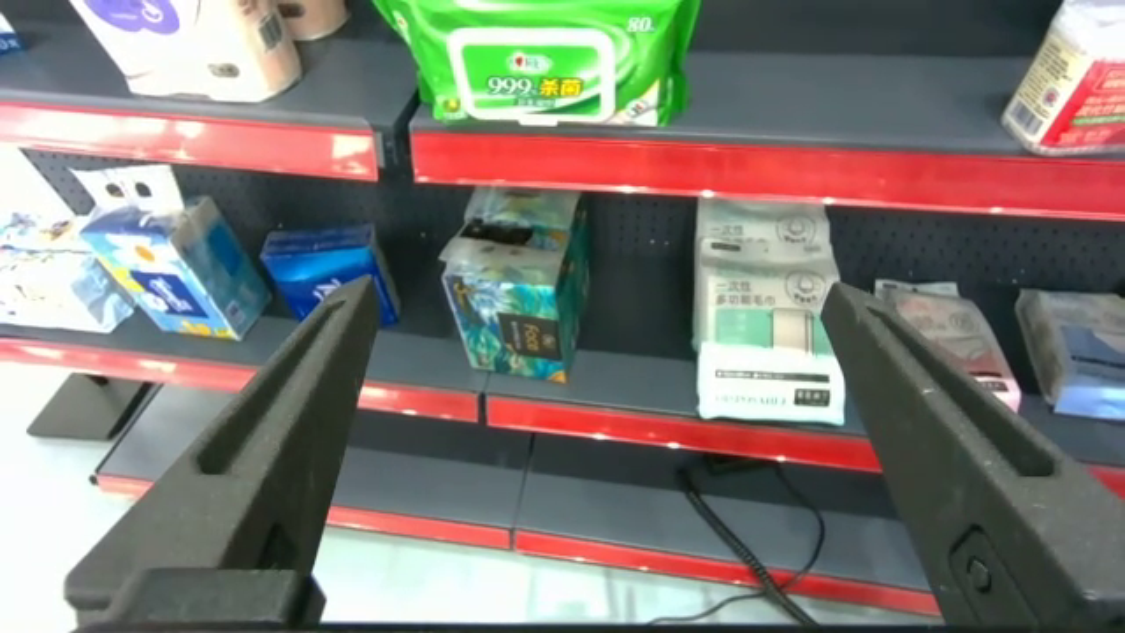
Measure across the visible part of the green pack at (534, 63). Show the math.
Physical span: about 18.8 cm
Edge pixels: (419, 63), (682, 63)
Span in the image = 682 - 419 = 263 px
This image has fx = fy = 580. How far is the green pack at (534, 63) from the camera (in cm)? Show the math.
Depth = focal length * physical span / span in the image = 580 * 18.8 / 263 = 41.5 cm
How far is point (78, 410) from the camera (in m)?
1.588
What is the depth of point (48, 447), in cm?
153.0
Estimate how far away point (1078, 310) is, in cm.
73.5
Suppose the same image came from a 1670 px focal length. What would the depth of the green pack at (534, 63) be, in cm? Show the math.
Depth = focal length * physical span / span in the image = 1670 * 18.8 / 263 = 119.4 cm
